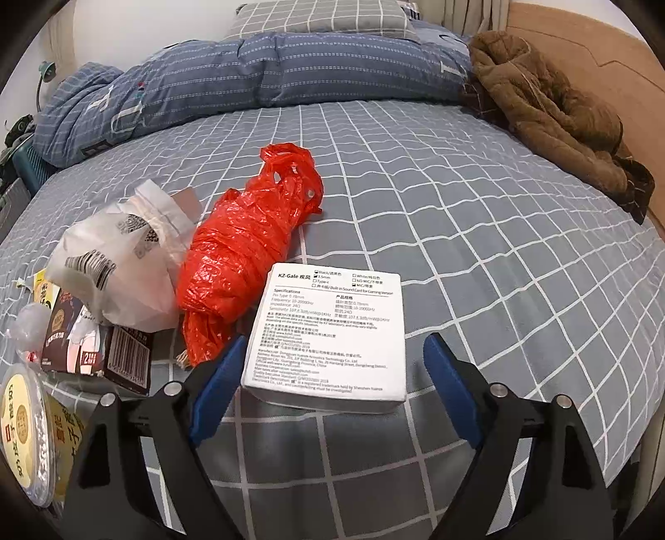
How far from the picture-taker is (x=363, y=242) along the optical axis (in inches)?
8.11

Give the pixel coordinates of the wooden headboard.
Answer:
(602, 54)

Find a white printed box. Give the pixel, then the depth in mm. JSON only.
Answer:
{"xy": [328, 332], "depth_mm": 114}

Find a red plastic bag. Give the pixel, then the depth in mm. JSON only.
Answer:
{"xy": [249, 249], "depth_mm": 134}

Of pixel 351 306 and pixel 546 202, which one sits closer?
pixel 351 306

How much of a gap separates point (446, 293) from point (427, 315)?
0.026m

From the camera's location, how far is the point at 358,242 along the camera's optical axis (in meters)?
0.206

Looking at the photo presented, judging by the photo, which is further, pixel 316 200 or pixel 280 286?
pixel 316 200

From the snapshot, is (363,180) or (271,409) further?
(363,180)

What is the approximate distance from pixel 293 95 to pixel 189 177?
403 millimetres

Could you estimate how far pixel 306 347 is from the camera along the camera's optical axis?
0.356ft

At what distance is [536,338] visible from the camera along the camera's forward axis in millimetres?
142

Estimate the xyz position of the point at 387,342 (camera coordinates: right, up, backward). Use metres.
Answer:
(0.022, -0.033, -0.112)

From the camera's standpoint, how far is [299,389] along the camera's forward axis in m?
0.097

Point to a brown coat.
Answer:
(552, 112)

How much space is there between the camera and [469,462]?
0.322 feet

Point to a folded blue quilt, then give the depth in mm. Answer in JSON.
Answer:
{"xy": [208, 75], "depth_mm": 431}

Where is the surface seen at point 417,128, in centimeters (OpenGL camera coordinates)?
(15.4, 27.7, -42.6)

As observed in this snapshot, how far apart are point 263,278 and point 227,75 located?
2.018 feet

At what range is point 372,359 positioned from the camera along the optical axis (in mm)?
107

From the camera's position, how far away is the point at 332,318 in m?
0.118

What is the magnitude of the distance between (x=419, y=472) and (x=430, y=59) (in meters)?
0.844

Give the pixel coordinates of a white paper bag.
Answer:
[112,270]
